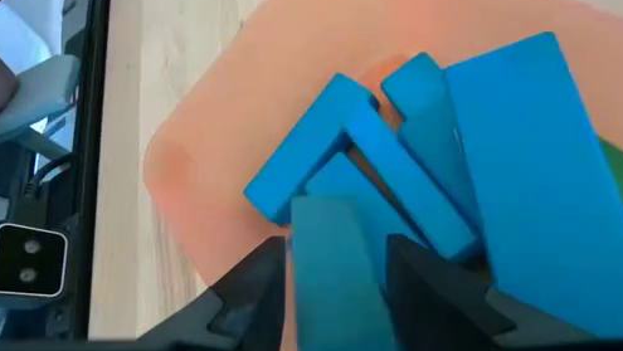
Input: Which is closest to the camera between the spot at (241, 174) and the spot at (511, 313)?
Output: spot at (511, 313)
Input: the depth at the spot at (82, 288) (cm)? Digits only.
Output: 25.5
Input: Q: distance between the long blue wooden block near (335, 291) and the spot at (511, 313) (cm)? Digits only.
Output: 4.8
Input: What is the true 3D distance from the spot at (43, 300) to the spot at (509, 86) (cm)? Digits only.
Output: 26.6
Input: Does the long blue wooden block near (335, 291) lie farther from the camera than the spot at (43, 300)?
Output: no
Input: So how far away from us is the spot at (159, 244) in this picture (cm)? Digits only.
Output: 24.0
